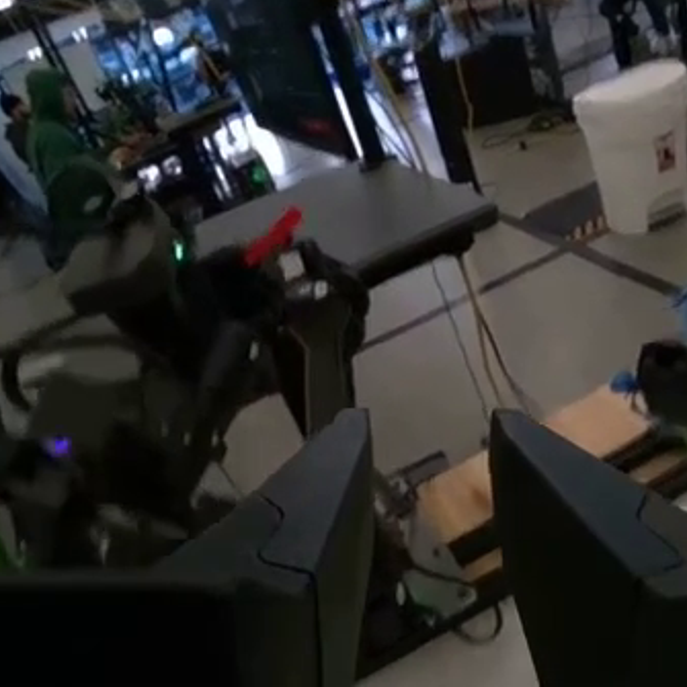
Prompt: Distance the end effector must still advance to draw even with the tulip bud at (679, 380)?
Response: 16.3 cm

Prompt: Tell me which way, left or right, the TCP should go for the tulip bud at (679, 380).
Response: right

